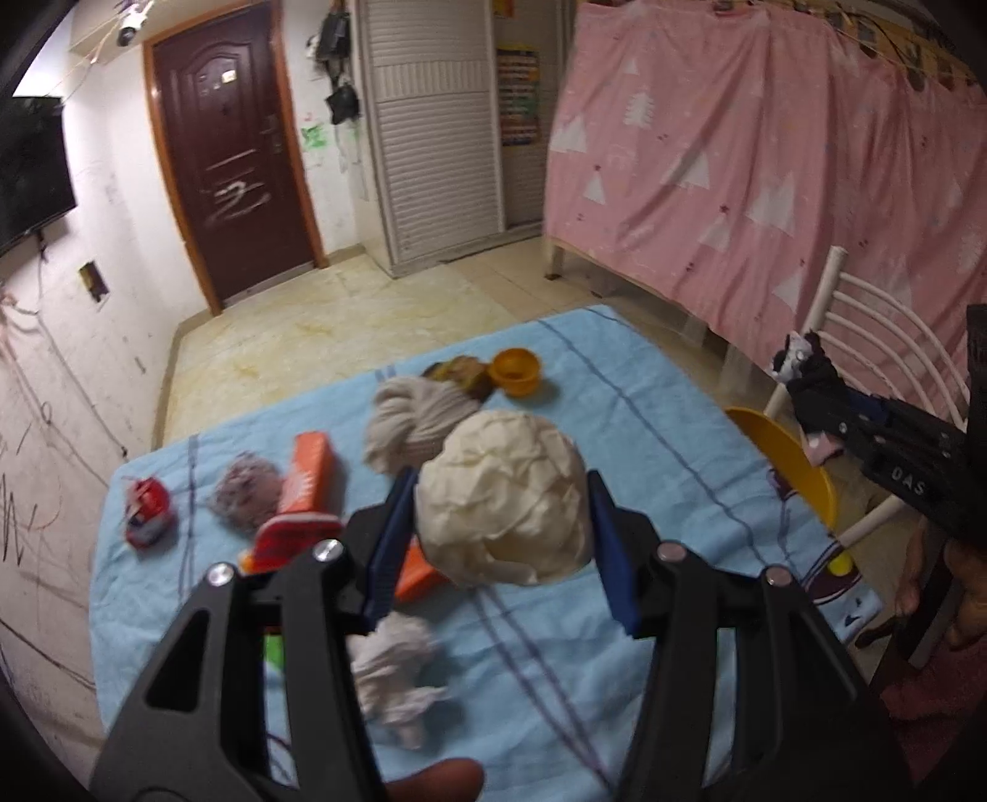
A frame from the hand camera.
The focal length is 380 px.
Operator: need width of the white tissue near (501, 511)
Report lengths in millimetres. A rough figure will do. Number only.
Robot: 44
